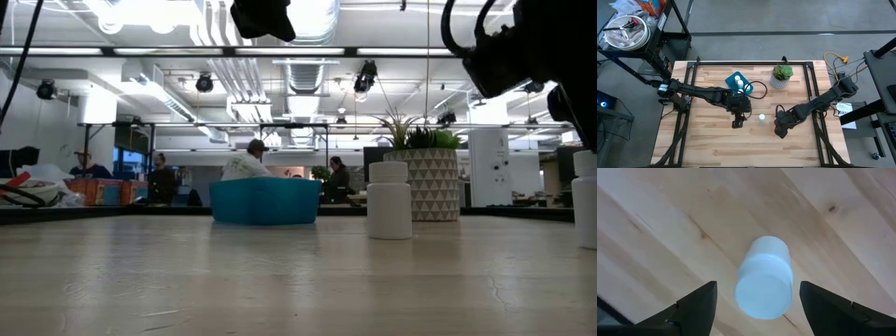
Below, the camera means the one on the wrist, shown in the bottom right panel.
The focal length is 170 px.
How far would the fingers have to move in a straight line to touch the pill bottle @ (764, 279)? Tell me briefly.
The pill bottle @ (764, 279) lies roughly 1.5 centimeters from the fingertips.

